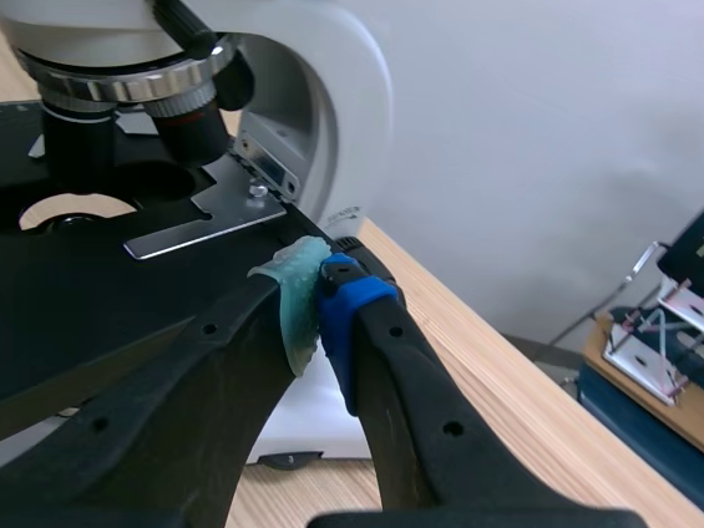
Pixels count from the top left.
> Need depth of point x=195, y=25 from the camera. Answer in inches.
4.3
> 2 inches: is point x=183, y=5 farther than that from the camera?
yep
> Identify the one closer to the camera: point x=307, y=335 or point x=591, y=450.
point x=307, y=335
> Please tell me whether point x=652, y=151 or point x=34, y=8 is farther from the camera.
point x=652, y=151
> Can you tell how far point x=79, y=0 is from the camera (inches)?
4.2
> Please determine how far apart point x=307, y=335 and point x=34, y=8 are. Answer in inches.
3.7
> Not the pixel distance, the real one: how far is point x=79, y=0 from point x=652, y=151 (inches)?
50.0
